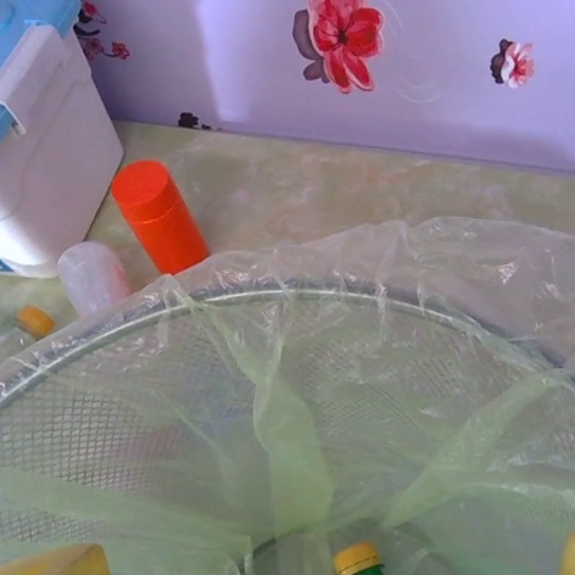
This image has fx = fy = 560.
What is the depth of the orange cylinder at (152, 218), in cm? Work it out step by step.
True size ≈ 4.9 cm
Endpoints: (133, 229), (184, 203)
Size in pixels = √((184 - 133)² + (229 - 203)²) = 57 px
Depth = focal length × true size / size in pixels = 560 × 4.9 / 57 = 48.1 cm
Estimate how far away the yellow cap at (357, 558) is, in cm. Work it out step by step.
True size ≈ 3.0 cm
Endpoints: (335, 568), (376, 550)
Size in pixels = √((376 - 335)² + (568 - 550)²) = 45 px
Depth = focal length × true size / size in pixels = 560 × 3.0 / 45 = 37.3 cm
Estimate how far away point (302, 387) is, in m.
0.217
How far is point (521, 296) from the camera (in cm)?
15.8
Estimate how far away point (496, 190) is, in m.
0.547
